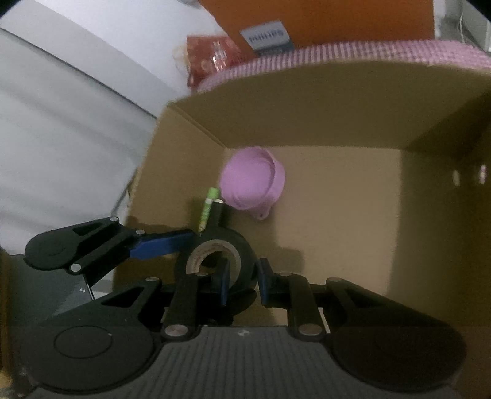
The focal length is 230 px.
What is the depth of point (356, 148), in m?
0.202
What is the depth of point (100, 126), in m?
0.876
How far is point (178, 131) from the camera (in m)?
0.226
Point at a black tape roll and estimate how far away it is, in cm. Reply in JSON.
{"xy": [242, 245], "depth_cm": 14.8}
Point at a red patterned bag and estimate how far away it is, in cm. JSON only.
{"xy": [212, 55], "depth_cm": 72.8}
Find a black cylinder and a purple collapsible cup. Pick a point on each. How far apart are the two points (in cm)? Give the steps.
Black cylinder: pixel (217, 211), depth ≈ 25.4 cm
Purple collapsible cup: pixel (248, 184), depth ≈ 24.1 cm
Difference in the image plane ≈ 4.6 cm
Depth difference = 25.4 − 24.1 = 1.3 cm
Straight-line distance = √(difference in the image plane² + depth difference²) = √(4.6² + 1.3²) = 4.8 cm
